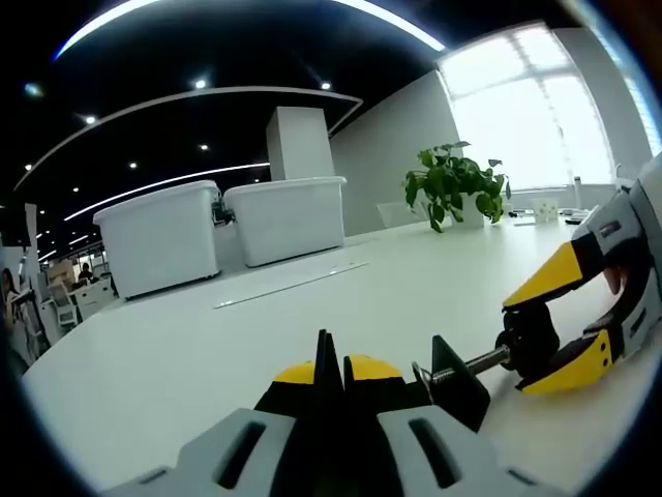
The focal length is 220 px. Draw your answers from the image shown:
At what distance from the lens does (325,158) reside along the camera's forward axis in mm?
2943

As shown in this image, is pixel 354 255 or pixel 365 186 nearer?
pixel 354 255

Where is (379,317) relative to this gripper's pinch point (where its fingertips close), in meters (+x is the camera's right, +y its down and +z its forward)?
(0.042, 0.014, 0.081)

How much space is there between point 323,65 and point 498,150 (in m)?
2.341

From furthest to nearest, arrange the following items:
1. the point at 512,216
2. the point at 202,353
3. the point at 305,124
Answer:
the point at 305,124, the point at 512,216, the point at 202,353

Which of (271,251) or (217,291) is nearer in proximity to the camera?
(217,291)

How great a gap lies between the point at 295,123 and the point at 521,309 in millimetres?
3295

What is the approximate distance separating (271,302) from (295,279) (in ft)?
0.387

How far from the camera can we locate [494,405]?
0.068 m

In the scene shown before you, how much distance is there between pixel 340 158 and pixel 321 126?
124.3cm

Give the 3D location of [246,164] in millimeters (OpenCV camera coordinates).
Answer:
(-2200, -2090, 4626)

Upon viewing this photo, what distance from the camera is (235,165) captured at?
4515 mm

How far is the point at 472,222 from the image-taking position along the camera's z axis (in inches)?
26.35

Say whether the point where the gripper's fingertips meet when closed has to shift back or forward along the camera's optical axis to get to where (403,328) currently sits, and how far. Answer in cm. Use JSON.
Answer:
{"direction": "forward", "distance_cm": 5.0}

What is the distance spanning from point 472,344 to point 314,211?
0.625 meters

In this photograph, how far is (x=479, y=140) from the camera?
1774 millimetres

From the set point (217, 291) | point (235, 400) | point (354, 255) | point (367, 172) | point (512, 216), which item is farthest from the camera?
point (367, 172)

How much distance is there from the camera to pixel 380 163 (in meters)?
3.189

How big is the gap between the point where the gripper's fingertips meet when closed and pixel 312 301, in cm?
15.7

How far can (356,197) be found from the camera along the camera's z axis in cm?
393.1

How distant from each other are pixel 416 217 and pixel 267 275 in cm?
110.9

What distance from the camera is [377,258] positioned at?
47.4 cm

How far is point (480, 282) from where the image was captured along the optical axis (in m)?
0.227

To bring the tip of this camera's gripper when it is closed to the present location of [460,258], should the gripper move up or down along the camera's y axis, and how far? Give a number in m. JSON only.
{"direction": "up", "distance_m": 0.038}

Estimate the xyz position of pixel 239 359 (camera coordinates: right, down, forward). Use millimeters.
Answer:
(-85, 93, 157)

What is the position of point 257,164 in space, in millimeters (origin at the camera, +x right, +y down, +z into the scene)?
(-1960, -2098, 4718)

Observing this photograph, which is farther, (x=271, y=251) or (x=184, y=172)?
(x=184, y=172)
